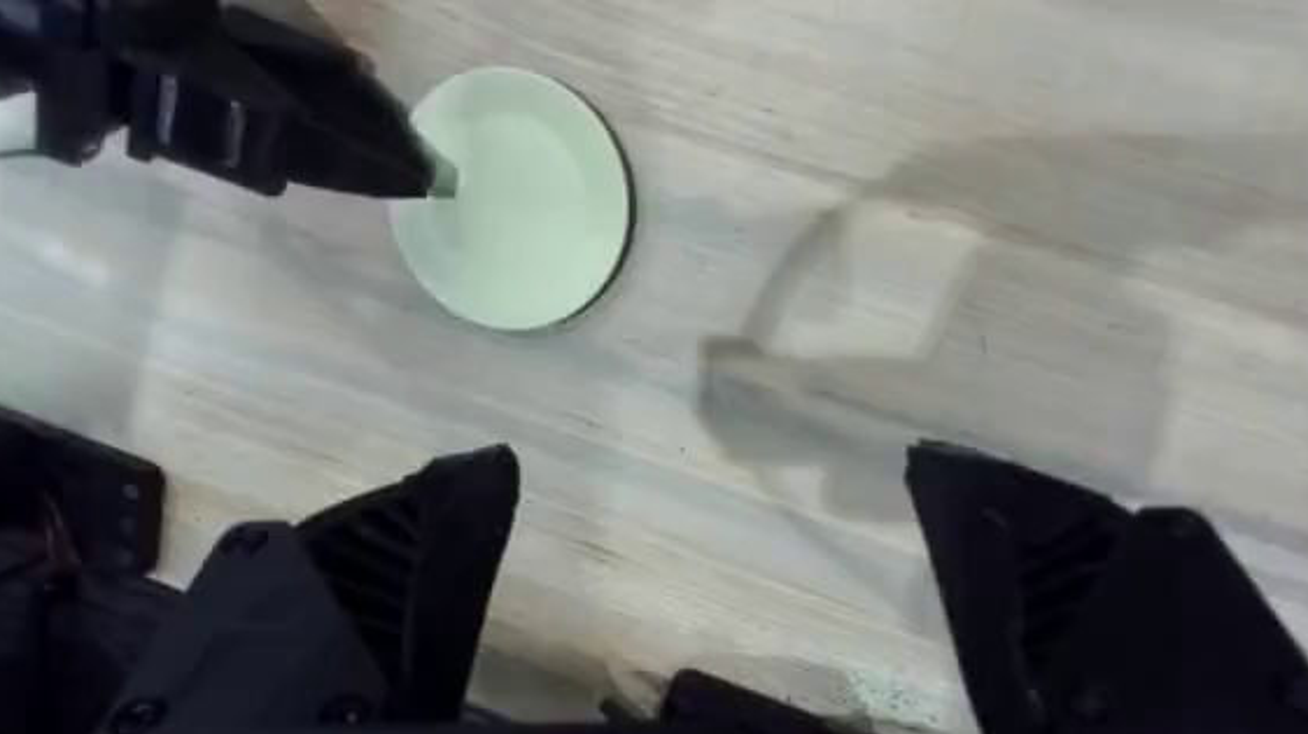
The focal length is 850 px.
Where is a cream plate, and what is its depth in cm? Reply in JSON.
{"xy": [511, 199], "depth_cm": 38.5}
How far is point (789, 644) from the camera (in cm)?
41.5
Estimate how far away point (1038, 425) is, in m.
0.367
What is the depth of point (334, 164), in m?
0.332
